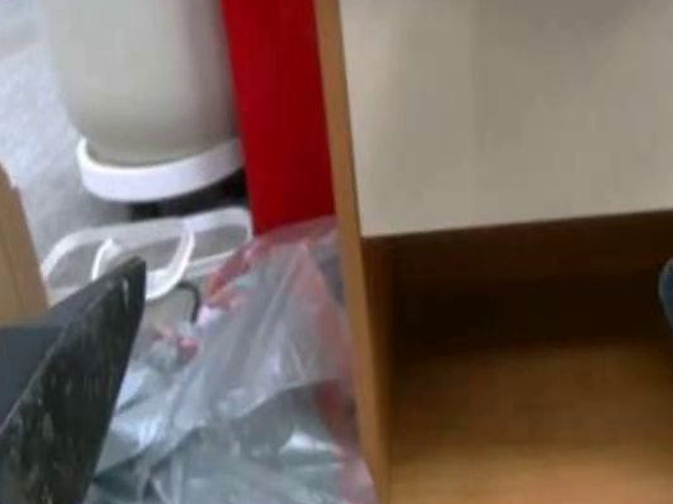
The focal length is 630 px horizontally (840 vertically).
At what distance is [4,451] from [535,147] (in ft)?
1.02

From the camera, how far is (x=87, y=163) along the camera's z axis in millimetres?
1024

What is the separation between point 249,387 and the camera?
0.45m

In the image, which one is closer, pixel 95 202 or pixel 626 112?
pixel 626 112

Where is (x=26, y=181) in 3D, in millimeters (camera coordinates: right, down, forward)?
(-633, -107, 1279)

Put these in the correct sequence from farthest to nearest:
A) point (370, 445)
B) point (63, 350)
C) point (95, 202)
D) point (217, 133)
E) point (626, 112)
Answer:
point (95, 202)
point (217, 133)
point (370, 445)
point (626, 112)
point (63, 350)

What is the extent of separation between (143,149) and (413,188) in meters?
0.71

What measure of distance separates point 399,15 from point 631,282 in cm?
45.3

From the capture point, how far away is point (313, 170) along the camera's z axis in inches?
34.32

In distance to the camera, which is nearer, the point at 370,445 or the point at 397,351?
the point at 370,445

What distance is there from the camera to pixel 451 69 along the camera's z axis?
0.33 metres

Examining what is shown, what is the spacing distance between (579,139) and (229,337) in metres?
0.28

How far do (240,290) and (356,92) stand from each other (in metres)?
0.34

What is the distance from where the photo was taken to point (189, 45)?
0.92 meters

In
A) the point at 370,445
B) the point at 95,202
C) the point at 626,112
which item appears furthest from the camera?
the point at 95,202

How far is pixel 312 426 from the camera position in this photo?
0.46 meters

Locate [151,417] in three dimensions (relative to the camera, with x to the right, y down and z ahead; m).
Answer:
(-0.128, 0.086, 0.431)

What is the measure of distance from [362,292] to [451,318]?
29.5 cm

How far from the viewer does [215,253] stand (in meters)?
0.94

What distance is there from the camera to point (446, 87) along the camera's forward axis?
1.104 feet

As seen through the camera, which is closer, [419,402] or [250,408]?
[250,408]

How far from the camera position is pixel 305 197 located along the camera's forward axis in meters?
0.89

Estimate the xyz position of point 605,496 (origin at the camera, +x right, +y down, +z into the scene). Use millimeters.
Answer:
(206, 141, 471)
